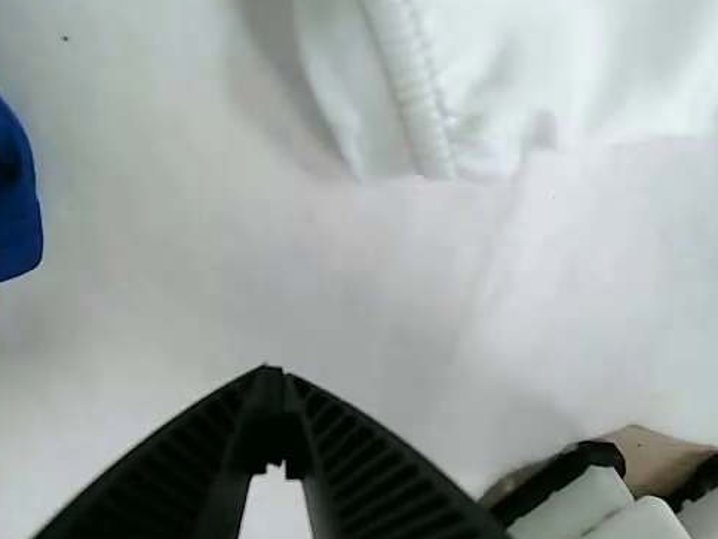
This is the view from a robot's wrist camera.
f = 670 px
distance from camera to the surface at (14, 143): 14.0 centimeters.
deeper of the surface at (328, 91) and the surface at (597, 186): The surface at (597, 186).
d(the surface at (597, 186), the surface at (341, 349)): 8.1 centimeters.
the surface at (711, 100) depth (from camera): 17.6 centimeters.
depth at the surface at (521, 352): 20.4 centimeters.
